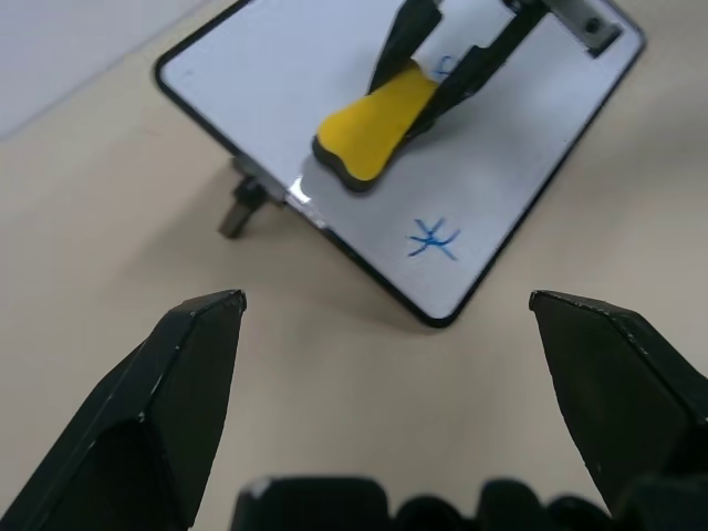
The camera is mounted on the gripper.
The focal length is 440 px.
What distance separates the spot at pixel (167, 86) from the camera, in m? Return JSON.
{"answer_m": 0.193}
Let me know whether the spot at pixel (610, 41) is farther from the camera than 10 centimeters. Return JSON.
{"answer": true}
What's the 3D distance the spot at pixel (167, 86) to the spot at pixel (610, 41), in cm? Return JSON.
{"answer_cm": 19.3}
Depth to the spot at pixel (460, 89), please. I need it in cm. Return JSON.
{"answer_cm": 19.1}
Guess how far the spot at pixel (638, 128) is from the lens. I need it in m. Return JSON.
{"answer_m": 0.267}
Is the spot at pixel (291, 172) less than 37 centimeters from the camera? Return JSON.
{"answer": true}
